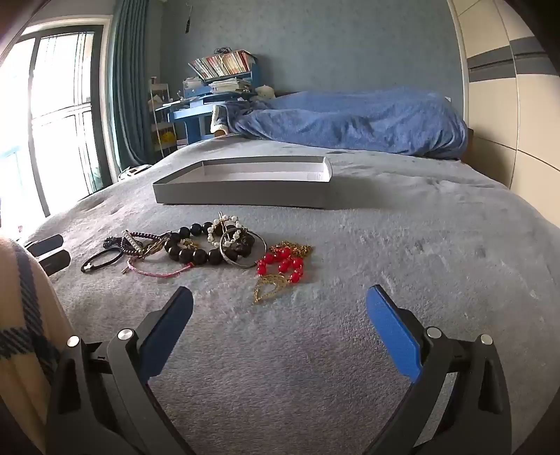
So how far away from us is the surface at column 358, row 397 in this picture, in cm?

Roughly 7.9 centimetres

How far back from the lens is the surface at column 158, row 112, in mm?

Roughly 1805 millimetres

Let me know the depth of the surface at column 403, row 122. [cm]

Roughly 80.6 centimetres

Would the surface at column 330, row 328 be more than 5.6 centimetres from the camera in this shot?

Yes

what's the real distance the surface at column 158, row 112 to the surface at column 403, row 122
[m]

Roughly 2.259 metres

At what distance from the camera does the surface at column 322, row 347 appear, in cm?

Roughly 11.1 centimetres

